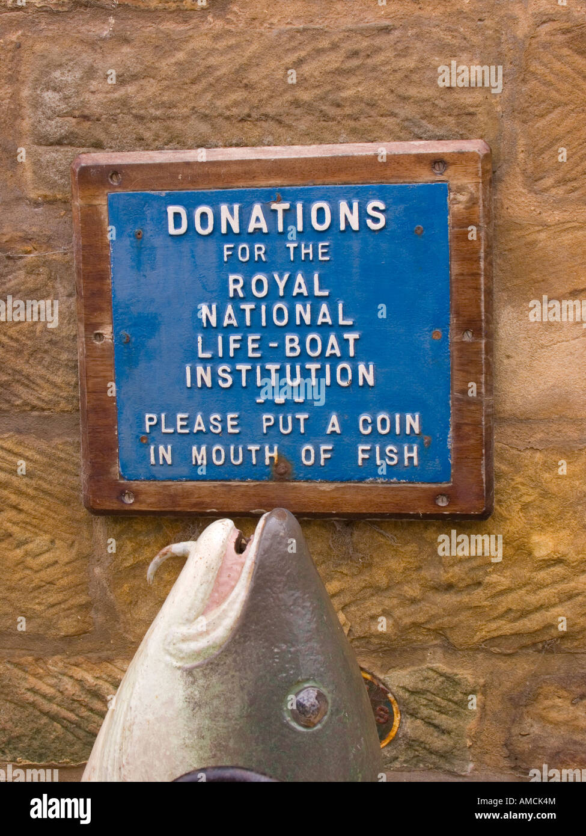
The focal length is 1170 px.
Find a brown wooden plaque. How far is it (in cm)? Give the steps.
Position in the image: (286, 317)
Opposite edges: (79, 328), (490, 331)
Size in the image = √((490 - 79)² + (331 - 328)²) = 411 px
Physical size ≈ 39.1 cm
Distance from the camera = focal length · physical size / size in the image = 1170 · 39.1 / 411 = 111.3 cm
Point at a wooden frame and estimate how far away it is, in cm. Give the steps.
Position in the image: (276, 174)
Opposite edges: (79, 325), (490, 321)
Size in the image = √((490 - 79)² + (325 - 321)²) = 411 px
Physical size ≈ 38.9 cm
Distance from the camera = focal length · physical size / size in the image = 1170 · 38.9 / 411 = 110.7 cm
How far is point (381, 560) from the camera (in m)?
1.153
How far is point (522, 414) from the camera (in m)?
1.132
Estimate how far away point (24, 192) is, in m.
1.156
